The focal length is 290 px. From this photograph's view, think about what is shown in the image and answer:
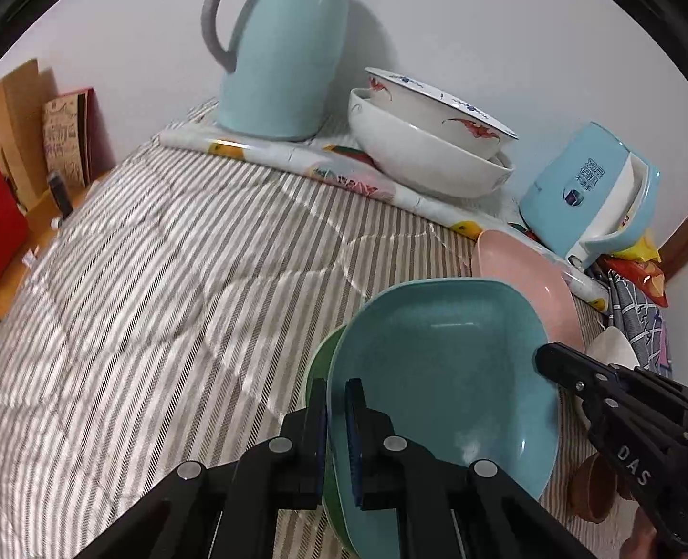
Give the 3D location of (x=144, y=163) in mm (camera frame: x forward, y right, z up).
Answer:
(229, -198, 124)

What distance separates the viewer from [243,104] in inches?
10.03

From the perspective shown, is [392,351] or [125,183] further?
[125,183]

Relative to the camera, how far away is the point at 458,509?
0.06 meters

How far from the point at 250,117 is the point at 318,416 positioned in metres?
0.29

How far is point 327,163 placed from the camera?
0.827ft

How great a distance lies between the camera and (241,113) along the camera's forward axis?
262 millimetres

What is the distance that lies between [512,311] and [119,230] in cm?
28.2

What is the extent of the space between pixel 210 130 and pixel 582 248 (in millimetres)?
464

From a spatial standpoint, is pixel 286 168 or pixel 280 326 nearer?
pixel 280 326

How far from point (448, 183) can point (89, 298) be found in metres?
0.30

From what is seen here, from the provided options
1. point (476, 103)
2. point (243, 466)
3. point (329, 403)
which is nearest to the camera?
point (243, 466)

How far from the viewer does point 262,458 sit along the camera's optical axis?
65 mm

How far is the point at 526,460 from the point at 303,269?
0.638ft

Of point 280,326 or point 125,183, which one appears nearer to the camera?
point 280,326

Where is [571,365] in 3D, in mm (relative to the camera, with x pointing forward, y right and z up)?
(114, 120, -40)

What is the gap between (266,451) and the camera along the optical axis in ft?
0.22

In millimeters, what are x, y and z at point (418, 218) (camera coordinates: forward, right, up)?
(276, 72, 60)

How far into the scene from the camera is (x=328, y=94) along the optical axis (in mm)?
294

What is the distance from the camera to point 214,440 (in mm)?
124

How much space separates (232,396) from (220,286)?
72 mm

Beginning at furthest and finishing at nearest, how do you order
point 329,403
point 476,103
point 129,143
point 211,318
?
point 129,143 > point 476,103 > point 211,318 > point 329,403

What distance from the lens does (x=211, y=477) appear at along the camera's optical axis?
0.06 metres
